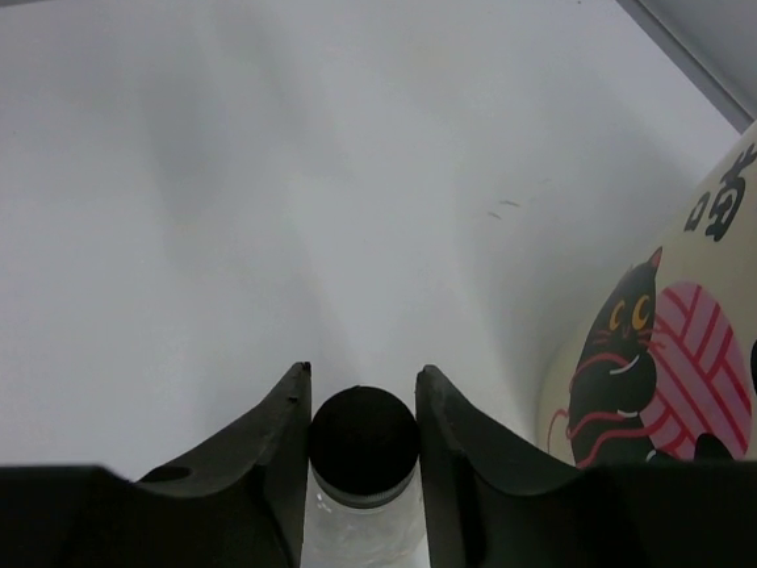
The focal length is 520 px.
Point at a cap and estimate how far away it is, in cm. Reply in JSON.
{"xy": [366, 441], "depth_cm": 13.3}
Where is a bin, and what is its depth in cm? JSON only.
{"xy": [681, 338], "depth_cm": 16.4}
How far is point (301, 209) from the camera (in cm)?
36.4
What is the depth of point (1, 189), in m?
0.36
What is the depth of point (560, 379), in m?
0.27
